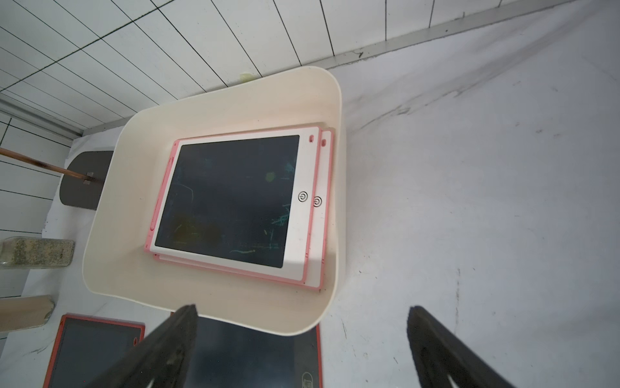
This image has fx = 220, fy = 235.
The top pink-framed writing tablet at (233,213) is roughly 0.185 m across.
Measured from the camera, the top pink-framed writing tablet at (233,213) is 0.304 m away.
